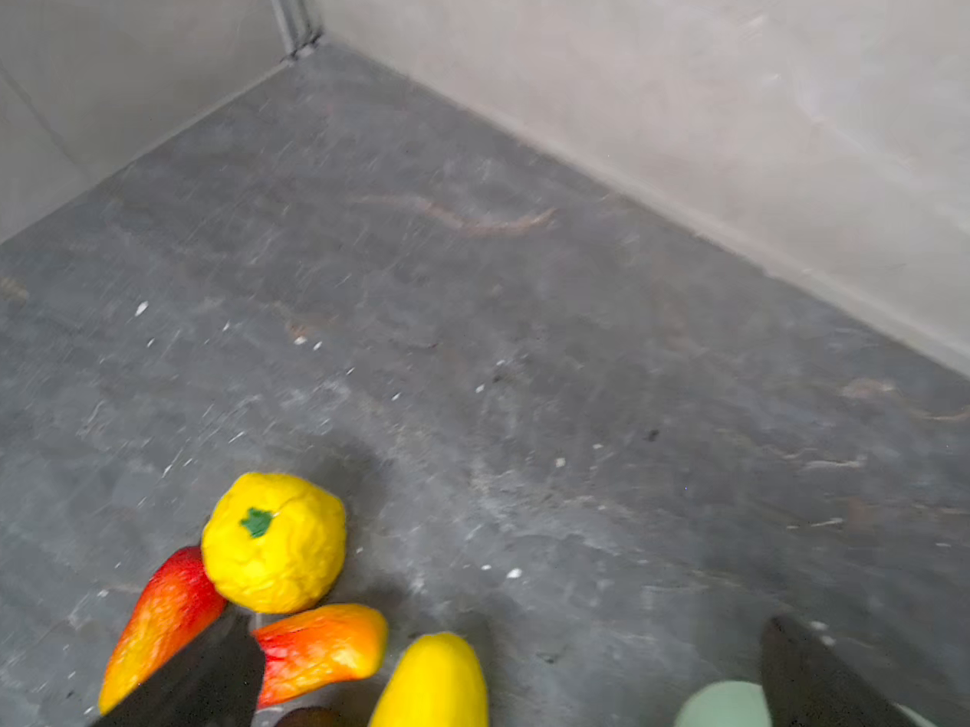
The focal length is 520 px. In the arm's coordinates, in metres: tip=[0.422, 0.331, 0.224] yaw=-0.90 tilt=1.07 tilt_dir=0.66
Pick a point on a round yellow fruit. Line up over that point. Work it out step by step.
Round yellow fruit: pixel (273, 545)
Going straight down, the gripper lands at: (506, 693)
Offset right in the picture ≈ -0.113 m
Offset up in the picture ≈ 0.055 m
Picture right, in the arm's axes = (cos(yaw), sin(yaw)) = (cos(-0.90), sin(-0.90)) = (0.622, -0.783)
Picture up, in the arm's axes = (-sin(yaw), cos(yaw)) = (0.783, 0.622)
Move = offset right × picture right + offset up × picture up = -0.113 × (0.622, -0.783) + 0.055 × (0.783, 0.622) = (-0.027, 0.123) m
New position = tip + move = (0.422, 0.331) + (-0.027, 0.123) = (0.395, 0.454) m
Distance to move = √((-0.027)² + 0.123²) = 0.126 m
Lined up to begin with (within 0.02 m)? 0.126 ≥ 0.02, so no
